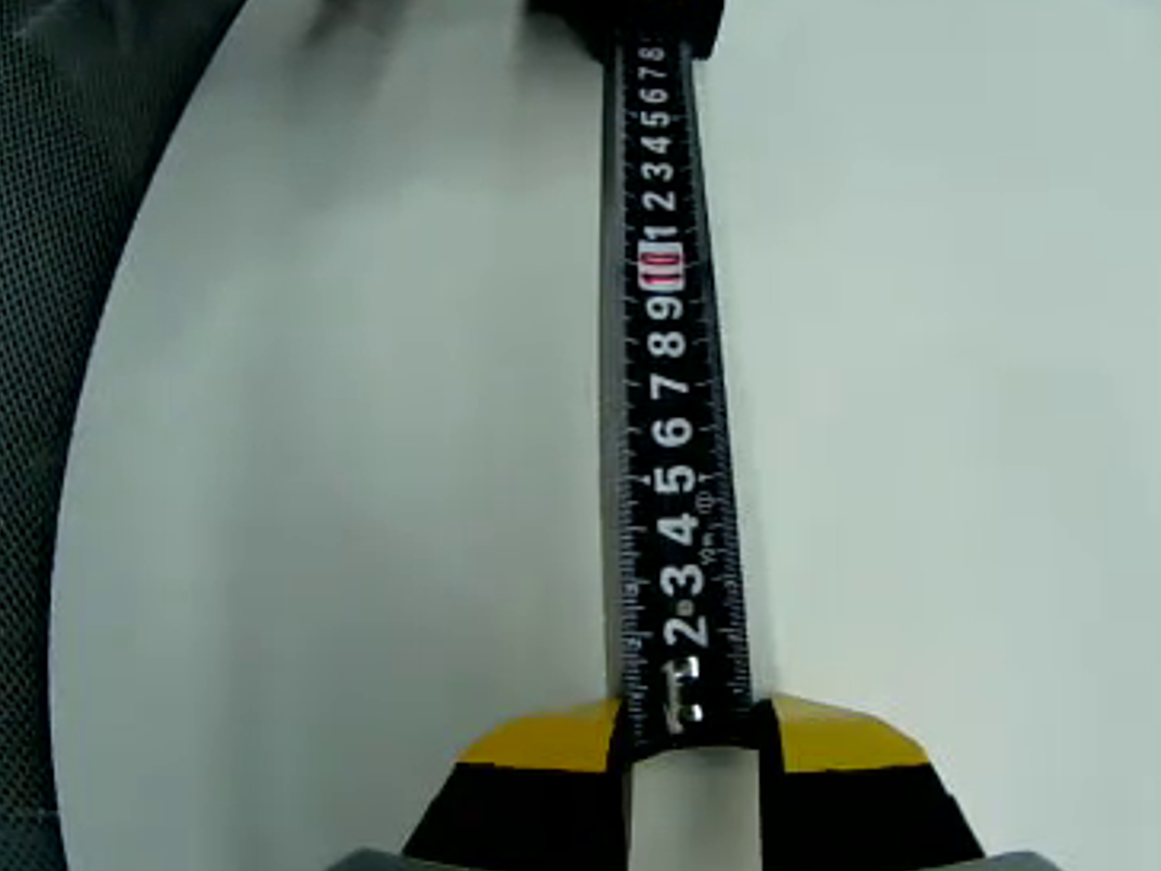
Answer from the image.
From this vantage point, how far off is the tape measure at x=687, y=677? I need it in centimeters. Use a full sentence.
The distance between the lens and the tape measure at x=687, y=677 is 11.5 cm.
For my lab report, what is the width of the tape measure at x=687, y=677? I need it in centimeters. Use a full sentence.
The tape measure at x=687, y=677 has a width of 2.3 cm.
